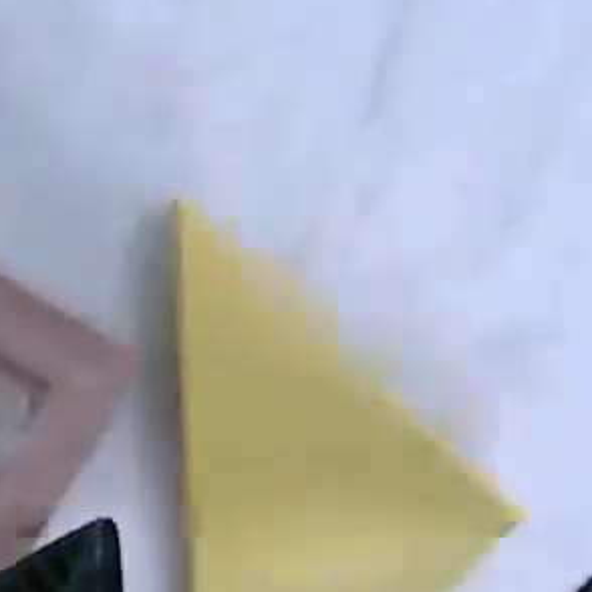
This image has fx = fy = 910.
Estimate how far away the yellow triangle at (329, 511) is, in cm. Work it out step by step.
Real size ~ 4.7 cm
Edge pixels: (190, 517), (505, 504)
Size in the image = sqrt((505 - 190)**2 + (517 - 504)**2) = 315 px
Distance from the camera = focal length * real size / size in the image = 910 * 4.7 / 315 = 13.6 cm
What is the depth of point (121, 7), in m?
0.128
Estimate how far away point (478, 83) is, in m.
0.129
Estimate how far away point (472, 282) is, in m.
0.132
